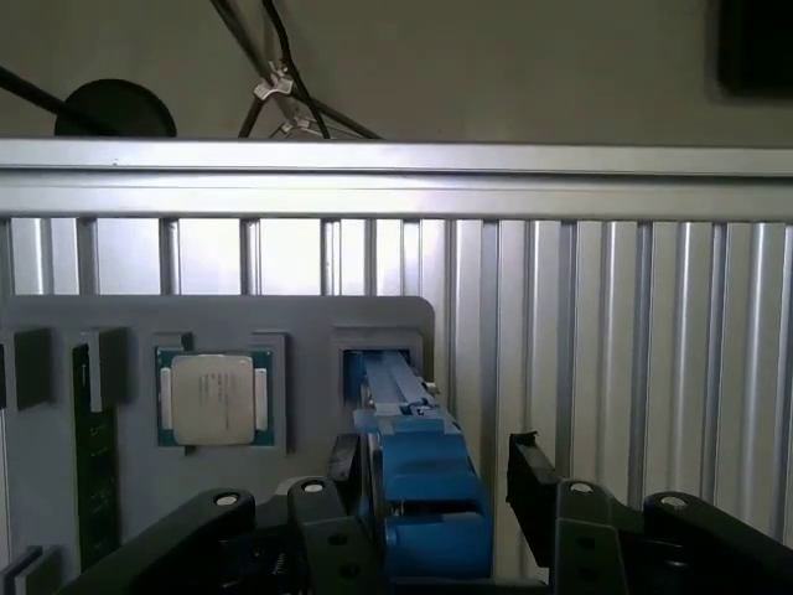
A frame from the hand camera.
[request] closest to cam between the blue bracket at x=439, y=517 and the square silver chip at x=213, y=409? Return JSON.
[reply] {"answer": "blue bracket"}
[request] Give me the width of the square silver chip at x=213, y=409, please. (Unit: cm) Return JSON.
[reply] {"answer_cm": 4.0}
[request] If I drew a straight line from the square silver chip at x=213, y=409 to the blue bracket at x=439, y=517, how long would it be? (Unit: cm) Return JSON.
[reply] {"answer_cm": 15.4}
